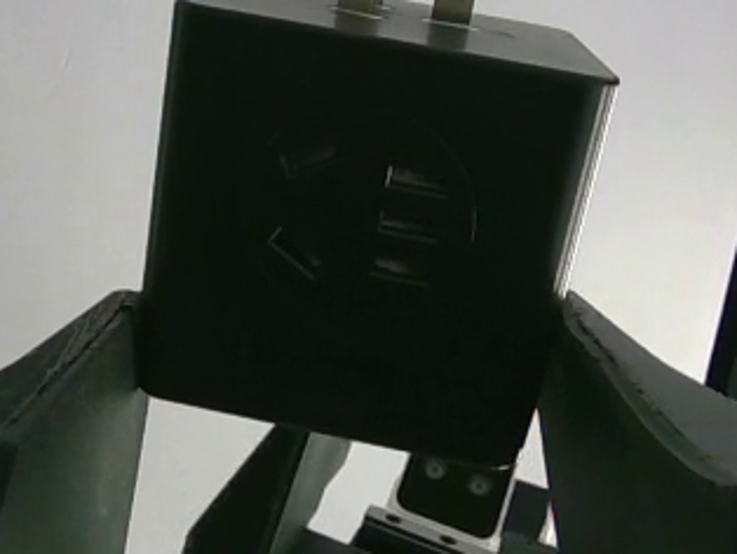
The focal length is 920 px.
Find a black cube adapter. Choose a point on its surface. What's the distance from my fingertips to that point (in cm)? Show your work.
Where the fingertips would meet: at (339, 307), depth ≈ 14.9 cm
Black cube adapter: at (376, 174), depth ≈ 12.2 cm
Forward = object depth - fingertip depth = 12.2 - 14.9 = -2.7 cm
Right of the fingertips ≈ 0.5 cm
Down from the fingertips ≈ -2.1 cm
Distance = √(forward² + right² + down²) = √((-2.7)² + 0.5² + (-2.1)²) = 3.5 cm
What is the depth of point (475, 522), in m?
0.342
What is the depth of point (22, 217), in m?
0.670
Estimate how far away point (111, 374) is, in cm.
12.1
